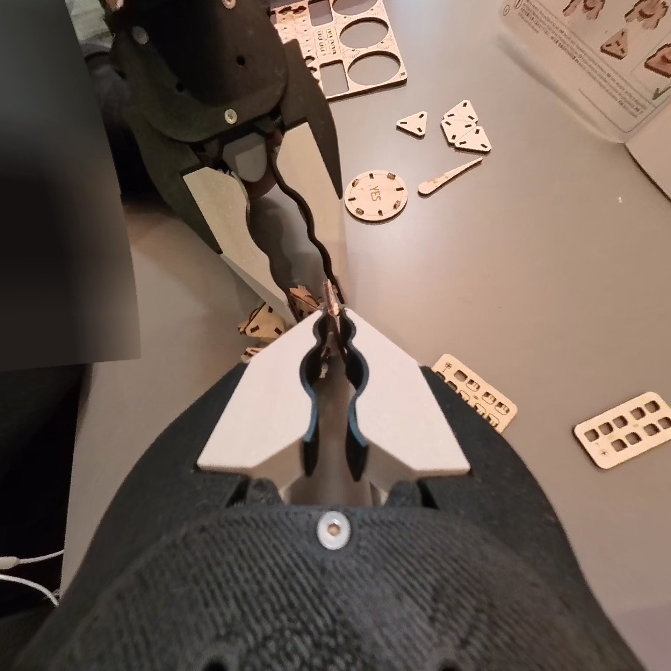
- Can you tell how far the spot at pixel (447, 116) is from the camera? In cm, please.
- 25.4 centimeters
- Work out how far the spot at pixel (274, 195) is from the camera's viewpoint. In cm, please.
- 25.5 centimeters
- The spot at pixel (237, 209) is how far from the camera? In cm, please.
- 15.3 centimeters
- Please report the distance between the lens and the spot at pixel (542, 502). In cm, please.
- 5.8 centimeters
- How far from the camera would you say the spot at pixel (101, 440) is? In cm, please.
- 20.3 centimeters
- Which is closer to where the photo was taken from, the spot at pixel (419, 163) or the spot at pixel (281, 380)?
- the spot at pixel (281, 380)
